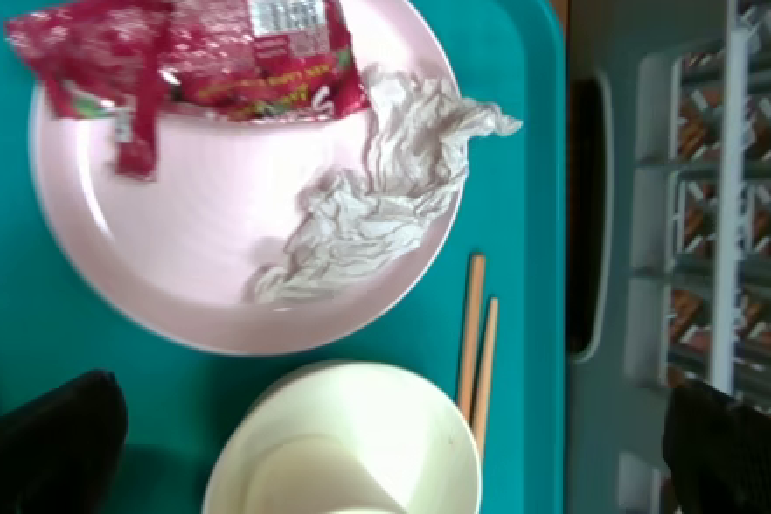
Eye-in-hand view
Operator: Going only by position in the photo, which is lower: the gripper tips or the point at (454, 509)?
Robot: The point at (454, 509)
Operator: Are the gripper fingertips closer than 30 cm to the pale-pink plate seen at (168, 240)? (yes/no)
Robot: Yes
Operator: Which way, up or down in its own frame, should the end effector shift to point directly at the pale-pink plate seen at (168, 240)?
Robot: Down
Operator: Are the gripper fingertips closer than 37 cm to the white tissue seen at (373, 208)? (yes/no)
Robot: Yes
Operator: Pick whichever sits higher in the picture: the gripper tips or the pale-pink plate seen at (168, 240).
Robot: The pale-pink plate seen at (168, 240)
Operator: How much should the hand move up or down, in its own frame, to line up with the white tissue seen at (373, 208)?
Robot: 5.2 cm down
